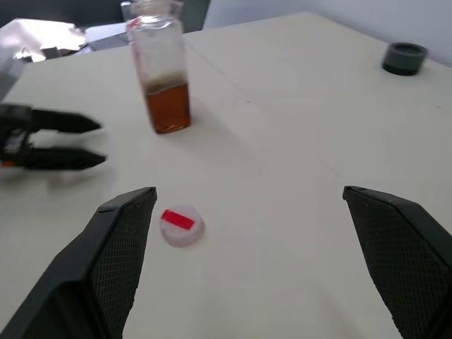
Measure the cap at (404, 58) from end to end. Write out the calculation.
Physical size: about 6.4 cm
Edge pixels: (386, 53), (422, 64)
Size in pixels = sqrt((422 - 386)^2 + (64 - 53)^2) = 38 px
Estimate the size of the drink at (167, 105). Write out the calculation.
Physical size: about 6.3 cm
Edge pixels: (166, 87), (169, 132)
Size in pixels = sqrt((169 - 166)^2 + (132 - 87)^2) = 45 px
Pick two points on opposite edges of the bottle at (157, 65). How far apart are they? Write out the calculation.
Physical size: about 5.9 cm
Edge pixels: (137, 70), (184, 59)
Size in pixels = sqrt((184 - 137)^2 + (70 - 59)^2) = 48 px
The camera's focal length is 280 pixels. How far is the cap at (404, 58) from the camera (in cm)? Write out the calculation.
Distance = focal length * physical size / size in pixels = 280 * 6.4 / 38 = 47.2 cm
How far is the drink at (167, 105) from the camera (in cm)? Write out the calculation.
Distance = focal length * physical size / size in pixels = 280 * 6.3 / 45 = 39.2 cm
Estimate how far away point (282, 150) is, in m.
0.355
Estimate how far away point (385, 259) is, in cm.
7.7
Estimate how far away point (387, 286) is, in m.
0.076
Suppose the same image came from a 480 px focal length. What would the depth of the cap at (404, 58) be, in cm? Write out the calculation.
Distance = focal length * physical size / size in pixels = 480 * 6.4 / 38 = 80.8 cm
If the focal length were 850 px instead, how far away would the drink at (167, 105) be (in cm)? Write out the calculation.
Distance = focal length * physical size / size in pixels = 850 * 6.3 / 45 = 119.0 cm
